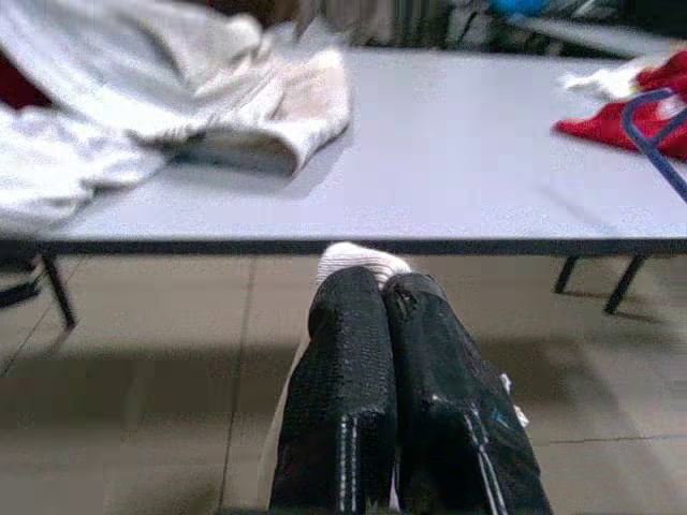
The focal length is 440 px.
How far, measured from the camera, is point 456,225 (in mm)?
303

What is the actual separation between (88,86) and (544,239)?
370 millimetres

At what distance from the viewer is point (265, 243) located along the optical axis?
274mm

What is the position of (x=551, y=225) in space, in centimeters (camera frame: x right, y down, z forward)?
(14.8, -2.3, 31.2)

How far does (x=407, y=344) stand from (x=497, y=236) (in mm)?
251

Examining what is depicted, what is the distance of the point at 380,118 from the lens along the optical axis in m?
0.426

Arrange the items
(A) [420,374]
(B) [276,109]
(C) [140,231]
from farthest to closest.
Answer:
1. (B) [276,109]
2. (C) [140,231]
3. (A) [420,374]

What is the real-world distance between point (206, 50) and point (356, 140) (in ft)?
0.590

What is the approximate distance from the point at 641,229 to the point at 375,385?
339mm

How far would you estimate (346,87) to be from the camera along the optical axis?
1.447 feet

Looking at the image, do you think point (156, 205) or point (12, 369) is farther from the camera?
point (12, 369)

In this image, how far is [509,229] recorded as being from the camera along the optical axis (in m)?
0.306

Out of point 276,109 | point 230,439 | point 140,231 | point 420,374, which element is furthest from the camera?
point 230,439

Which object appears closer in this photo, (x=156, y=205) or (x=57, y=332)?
(x=156, y=205)

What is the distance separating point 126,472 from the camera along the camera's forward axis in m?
0.807

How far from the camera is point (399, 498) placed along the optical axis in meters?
0.064

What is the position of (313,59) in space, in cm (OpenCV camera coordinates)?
(-3.6, -22.0, 48.2)

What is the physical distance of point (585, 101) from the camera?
524 millimetres

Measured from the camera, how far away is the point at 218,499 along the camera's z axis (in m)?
0.785

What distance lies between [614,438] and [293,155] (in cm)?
96.1

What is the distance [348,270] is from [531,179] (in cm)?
32.1

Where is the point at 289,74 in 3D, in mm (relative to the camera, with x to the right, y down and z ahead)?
(-59, -189, 446)

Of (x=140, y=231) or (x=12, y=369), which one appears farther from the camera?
(x=12, y=369)
